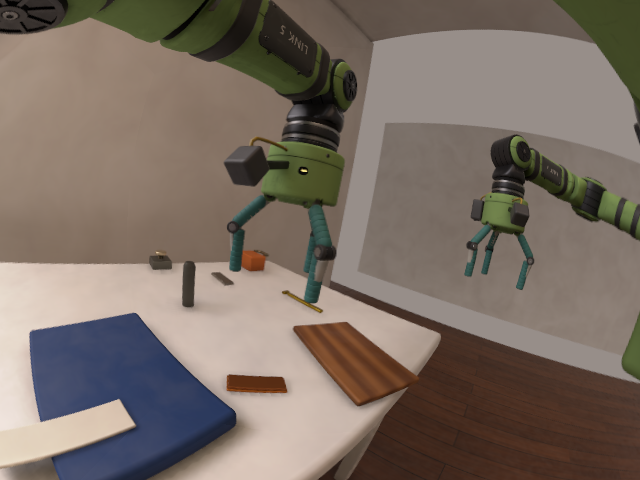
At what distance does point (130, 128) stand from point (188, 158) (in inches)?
12.77

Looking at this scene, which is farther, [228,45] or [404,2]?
[404,2]

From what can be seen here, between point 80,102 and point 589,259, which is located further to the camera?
point 589,259

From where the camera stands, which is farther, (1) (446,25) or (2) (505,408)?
(1) (446,25)

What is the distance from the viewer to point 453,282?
3301 millimetres

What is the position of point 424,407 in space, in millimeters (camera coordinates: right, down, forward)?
(611, 980, 1114)

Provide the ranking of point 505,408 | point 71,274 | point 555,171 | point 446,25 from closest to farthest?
point 555,171 < point 71,274 < point 505,408 < point 446,25

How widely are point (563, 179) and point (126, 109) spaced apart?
1428mm

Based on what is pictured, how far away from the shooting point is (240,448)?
0.174 meters

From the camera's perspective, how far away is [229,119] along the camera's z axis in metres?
1.097

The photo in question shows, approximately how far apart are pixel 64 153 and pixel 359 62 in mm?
2153

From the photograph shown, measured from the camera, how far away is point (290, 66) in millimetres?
158

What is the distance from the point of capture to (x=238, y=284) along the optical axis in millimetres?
638

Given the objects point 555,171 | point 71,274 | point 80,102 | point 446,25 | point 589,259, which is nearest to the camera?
point 555,171

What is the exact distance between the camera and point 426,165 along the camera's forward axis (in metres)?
3.605

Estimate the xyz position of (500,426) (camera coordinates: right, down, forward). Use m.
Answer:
(1.063, 1.099, 0.864)

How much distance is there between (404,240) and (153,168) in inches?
144.23

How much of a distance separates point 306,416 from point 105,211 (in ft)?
3.536

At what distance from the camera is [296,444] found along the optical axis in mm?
196

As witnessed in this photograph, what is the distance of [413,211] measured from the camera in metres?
3.760

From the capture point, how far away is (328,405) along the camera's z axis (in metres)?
0.267

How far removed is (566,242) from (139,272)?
13.804ft

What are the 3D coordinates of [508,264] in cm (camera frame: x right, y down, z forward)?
(267.3, 34.7, 276.0)
